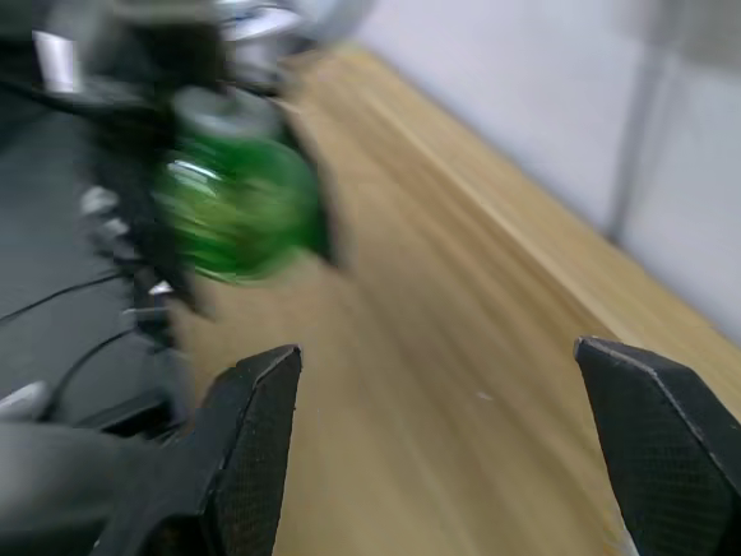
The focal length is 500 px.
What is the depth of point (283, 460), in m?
0.09
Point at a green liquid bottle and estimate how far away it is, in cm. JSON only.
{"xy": [236, 190], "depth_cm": 15.8}
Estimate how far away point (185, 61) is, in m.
0.17
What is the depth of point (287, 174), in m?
0.17
